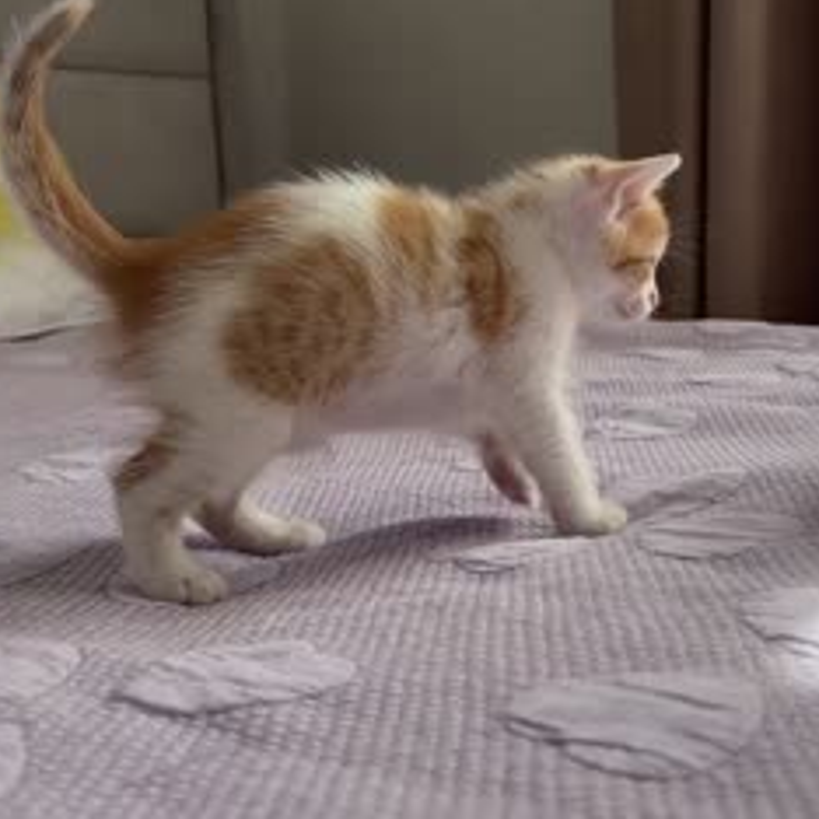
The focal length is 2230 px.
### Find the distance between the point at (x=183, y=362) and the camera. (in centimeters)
Somewhere near 81.2 cm.

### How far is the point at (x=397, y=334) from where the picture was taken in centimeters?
Roughly 85.1 cm from the viewpoint.

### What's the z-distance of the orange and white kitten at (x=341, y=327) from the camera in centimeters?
That's 83.4 cm.

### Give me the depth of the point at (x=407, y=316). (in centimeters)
The camera is 85.3 cm from the point at (x=407, y=316).

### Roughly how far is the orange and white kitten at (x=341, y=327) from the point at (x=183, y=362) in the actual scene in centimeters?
About 6.0 cm, straight-line.

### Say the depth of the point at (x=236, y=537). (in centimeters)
The point at (x=236, y=537) sits about 87.3 cm away.

